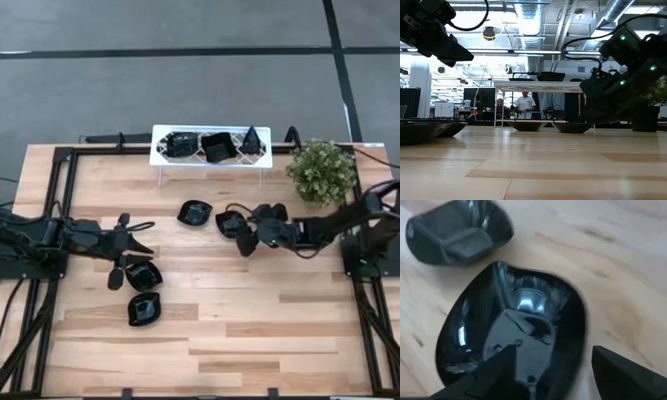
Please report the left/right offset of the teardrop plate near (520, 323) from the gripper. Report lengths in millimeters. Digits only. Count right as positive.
-19
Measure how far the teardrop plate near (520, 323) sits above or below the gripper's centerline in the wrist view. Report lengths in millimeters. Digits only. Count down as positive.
-5
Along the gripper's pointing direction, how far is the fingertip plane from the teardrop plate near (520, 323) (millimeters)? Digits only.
29
